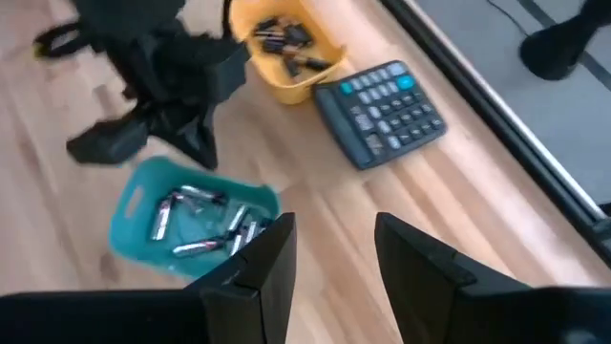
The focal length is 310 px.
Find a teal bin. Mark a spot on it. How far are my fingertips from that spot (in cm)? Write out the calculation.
Where the fingertips would meet: pixel (340, 226), depth ≈ 10.9 cm
Teal bin: pixel (159, 176), depth ≈ 33.0 cm
Ahead = object depth − fingertip depth = 33.0 − 10.9 = 22.1 cm
Right of the fingertips ≈ -17.1 cm
Down from the fingertips ≈ -1.6 cm
Total distance = √(ahead² + right² + down²) = √(22.1² + (-17.1)² + (-1.6)²) = 28.0 cm
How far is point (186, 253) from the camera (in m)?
0.337
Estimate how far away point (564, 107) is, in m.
1.403
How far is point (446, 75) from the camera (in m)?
0.418
